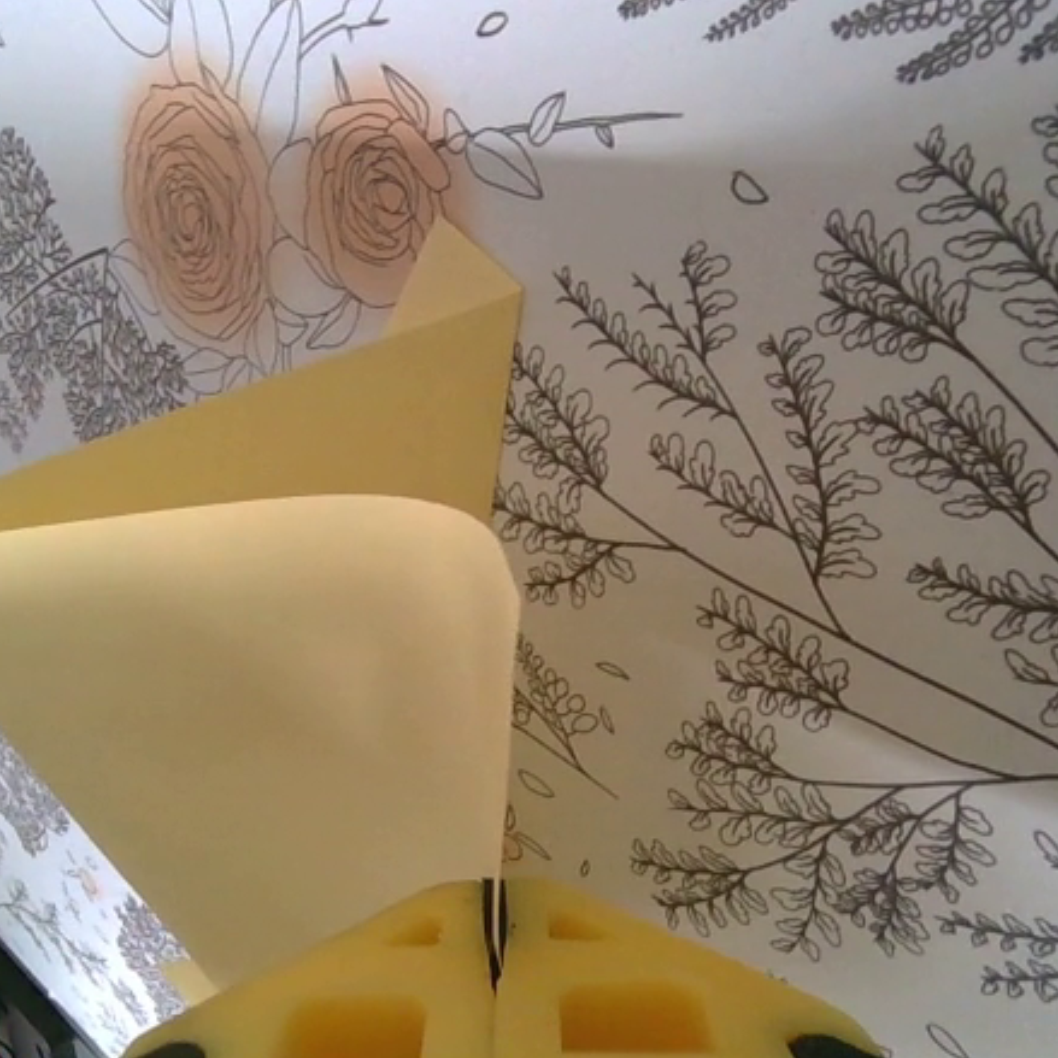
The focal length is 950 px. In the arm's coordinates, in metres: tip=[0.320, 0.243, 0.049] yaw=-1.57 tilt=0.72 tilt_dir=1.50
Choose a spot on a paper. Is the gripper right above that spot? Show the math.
Paper: at (295, 738)
Where the gripper would land: (688, 757)
Gap right in the picture: about -0.043 m
Gap up in the picture: about 0.000 m
Picture right, in the arm's axes = (cos(yaw), sin(yaw)) = (cos(-1.57), sin(-1.57)) = (0.001, -1.000)
Picture up, in the arm's axes = (-sin(yaw), cos(yaw)) = (1.000, 0.001)
Move = gap right * picture right + gap up * picture up = -0.043 * (0.001, -1.000) + 0.000 * (1.000, 0.001) = (0.000, 0.043) m
Target = tip + move = (0.320, 0.243) + (0.000, 0.043) = (0.320, 0.286) m
Distance to move = sqrt(0.000^2 + 0.043^2) = 0.043 m
Lined up (within 0.02 m)? 0.043 >= 0.02, so no
